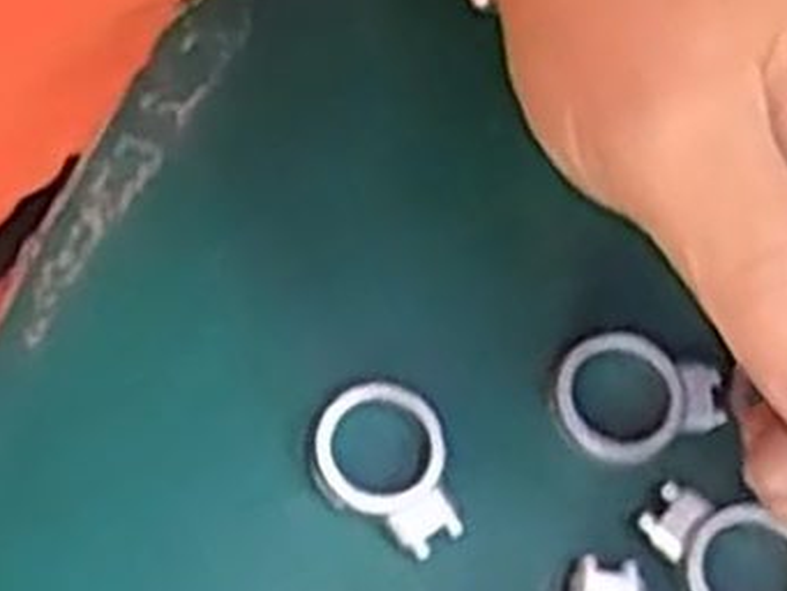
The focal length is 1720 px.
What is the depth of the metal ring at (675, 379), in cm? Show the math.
Edge pixels: (551, 411), (725, 412)
Real size ≈ 3.5 cm
Apparent size = √((725 - 551)² + (412 - 411)²) = 174 px
Depth = focal length × real size / apparent size = 1720 × 3.5 / 174 = 34.6 cm
